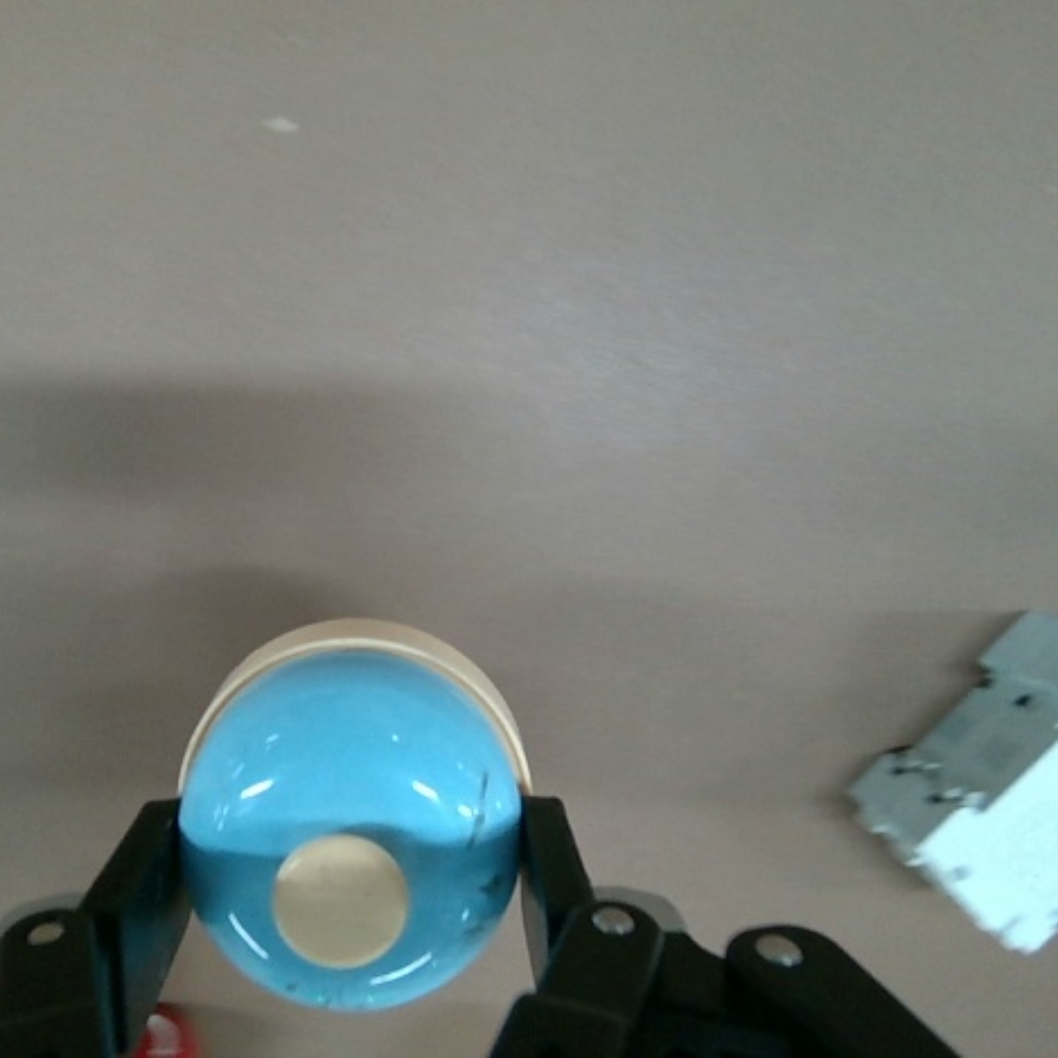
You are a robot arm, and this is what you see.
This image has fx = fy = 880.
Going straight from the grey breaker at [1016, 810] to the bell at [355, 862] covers 184 millimeters.
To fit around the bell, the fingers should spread 53 millimeters.
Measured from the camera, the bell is 127 millimeters away.
